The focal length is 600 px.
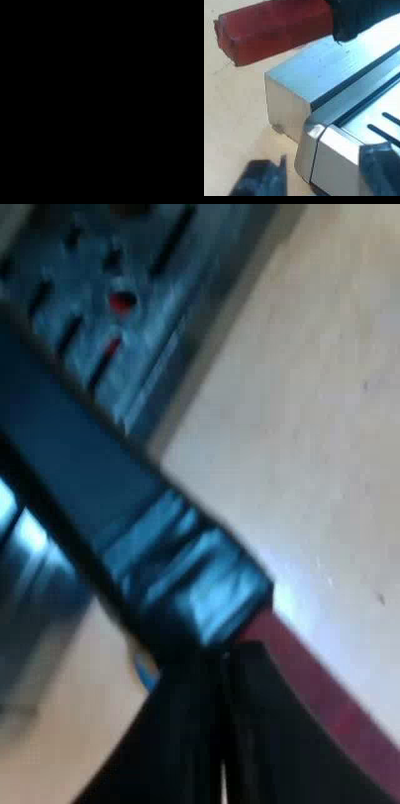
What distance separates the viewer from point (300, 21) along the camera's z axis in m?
0.258

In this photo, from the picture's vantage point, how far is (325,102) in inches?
17.32

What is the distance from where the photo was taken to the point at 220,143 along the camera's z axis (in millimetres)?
476

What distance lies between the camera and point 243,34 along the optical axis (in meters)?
0.250

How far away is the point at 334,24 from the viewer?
26.8 centimetres

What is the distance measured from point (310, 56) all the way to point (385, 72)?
2.43 inches

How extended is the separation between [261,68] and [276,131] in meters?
0.086

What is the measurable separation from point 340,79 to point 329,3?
0.185 meters

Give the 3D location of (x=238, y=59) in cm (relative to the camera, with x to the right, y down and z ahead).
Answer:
(-2.7, -1.6, 25.2)

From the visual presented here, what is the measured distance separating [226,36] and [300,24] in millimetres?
32

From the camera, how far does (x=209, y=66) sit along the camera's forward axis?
554 millimetres

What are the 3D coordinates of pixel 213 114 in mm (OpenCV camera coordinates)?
(-73, 13, 504)

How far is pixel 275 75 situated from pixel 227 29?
20.2 cm

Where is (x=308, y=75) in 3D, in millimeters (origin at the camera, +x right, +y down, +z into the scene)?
(5, -17, 452)

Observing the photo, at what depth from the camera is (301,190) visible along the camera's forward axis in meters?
0.436

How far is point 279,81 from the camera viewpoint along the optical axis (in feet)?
1.472

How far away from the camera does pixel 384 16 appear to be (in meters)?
0.282
